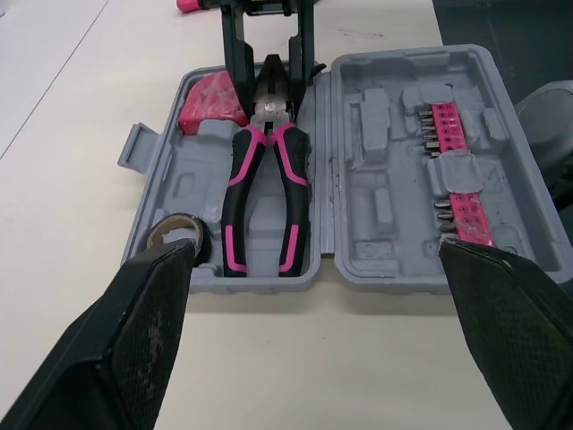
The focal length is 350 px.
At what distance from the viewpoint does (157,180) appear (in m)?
0.24

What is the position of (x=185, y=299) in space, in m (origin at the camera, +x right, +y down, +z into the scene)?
(-0.027, 0.022, 0.092)

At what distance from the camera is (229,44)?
0.722 feet

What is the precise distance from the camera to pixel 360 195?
0.23 metres

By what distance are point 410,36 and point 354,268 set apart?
251 mm

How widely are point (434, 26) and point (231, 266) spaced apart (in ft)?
0.98

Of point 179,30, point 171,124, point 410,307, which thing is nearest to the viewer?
point 410,307

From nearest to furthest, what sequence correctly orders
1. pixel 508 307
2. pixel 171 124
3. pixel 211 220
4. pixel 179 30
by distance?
pixel 508 307, pixel 211 220, pixel 171 124, pixel 179 30

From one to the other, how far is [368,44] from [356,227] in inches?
8.08

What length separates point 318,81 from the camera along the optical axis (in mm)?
274

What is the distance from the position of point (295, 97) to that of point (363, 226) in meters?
0.09

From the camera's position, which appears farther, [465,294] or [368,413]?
[368,413]

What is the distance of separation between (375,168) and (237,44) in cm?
12.0

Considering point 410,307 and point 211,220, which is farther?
point 211,220

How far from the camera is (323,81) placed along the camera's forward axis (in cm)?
27.3

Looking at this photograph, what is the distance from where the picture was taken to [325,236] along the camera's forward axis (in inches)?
7.86

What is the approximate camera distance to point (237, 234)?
21.1cm

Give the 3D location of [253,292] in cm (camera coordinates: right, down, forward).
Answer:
(-1.9, 4.5, 20.4)

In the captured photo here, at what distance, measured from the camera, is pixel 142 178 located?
10.72 inches

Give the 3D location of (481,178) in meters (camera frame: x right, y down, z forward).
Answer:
(0.114, -0.021, 0.205)

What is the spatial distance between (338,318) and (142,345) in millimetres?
146

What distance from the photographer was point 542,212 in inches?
7.37

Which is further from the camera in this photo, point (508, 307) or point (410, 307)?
point (410, 307)
